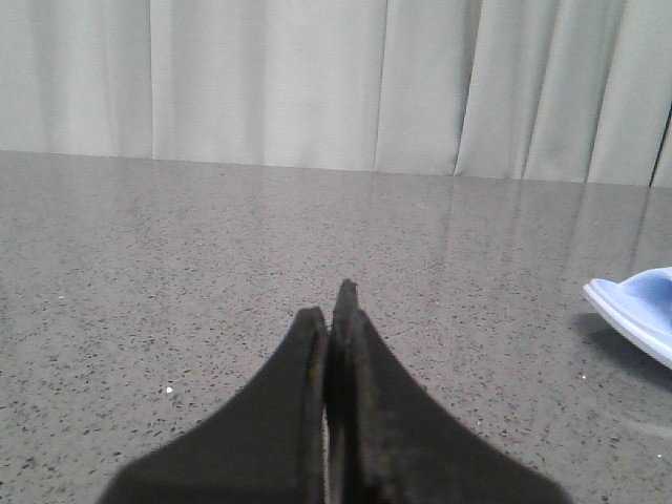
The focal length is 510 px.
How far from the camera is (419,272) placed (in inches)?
16.38

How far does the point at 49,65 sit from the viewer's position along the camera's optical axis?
2.275 feet

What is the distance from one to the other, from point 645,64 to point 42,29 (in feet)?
2.648

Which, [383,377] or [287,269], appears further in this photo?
[287,269]

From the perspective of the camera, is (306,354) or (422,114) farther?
(422,114)

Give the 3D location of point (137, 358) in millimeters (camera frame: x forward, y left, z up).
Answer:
(283, 109, -71)

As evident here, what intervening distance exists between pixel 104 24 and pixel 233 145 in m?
0.222

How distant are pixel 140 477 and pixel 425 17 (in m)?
0.710

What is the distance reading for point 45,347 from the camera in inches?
11.37

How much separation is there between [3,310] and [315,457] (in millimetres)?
324

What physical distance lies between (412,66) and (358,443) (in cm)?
68.5

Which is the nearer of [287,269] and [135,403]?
[135,403]

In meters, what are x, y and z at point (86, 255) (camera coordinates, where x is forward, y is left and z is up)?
(0.410, 0.198, -0.021)

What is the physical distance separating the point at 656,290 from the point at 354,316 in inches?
11.65

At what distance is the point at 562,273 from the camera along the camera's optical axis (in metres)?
0.431

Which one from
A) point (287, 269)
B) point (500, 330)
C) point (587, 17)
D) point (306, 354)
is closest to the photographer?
point (306, 354)

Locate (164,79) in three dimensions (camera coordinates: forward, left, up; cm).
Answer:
(70.3, 23.4, 20.3)

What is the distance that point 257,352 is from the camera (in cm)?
29.5

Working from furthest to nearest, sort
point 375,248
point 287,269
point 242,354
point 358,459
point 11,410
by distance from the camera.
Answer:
point 375,248
point 287,269
point 242,354
point 11,410
point 358,459

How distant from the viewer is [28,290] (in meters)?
0.350

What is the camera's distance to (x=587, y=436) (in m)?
0.246

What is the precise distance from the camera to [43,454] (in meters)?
0.216

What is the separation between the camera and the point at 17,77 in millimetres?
697
